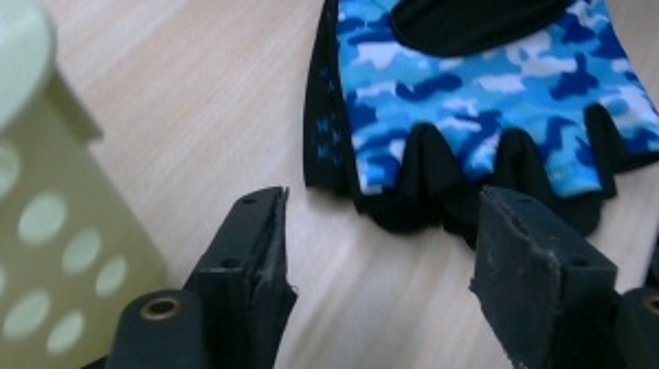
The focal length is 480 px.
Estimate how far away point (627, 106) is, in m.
0.132
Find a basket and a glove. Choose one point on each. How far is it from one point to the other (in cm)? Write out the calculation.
Basket: pixel (20, 258), depth ≈ 8.3 cm
Glove: pixel (475, 88), depth ≈ 13.8 cm
Difference across the image ≈ 10.3 cm
Depth difference = 13.8 - 8.3 = 5.5 cm
Total distance = √(difference across the image² + depth difference²) = √(10.3² + 5.5²) = 11.7 cm
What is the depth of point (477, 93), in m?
0.137
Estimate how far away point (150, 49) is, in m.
0.183
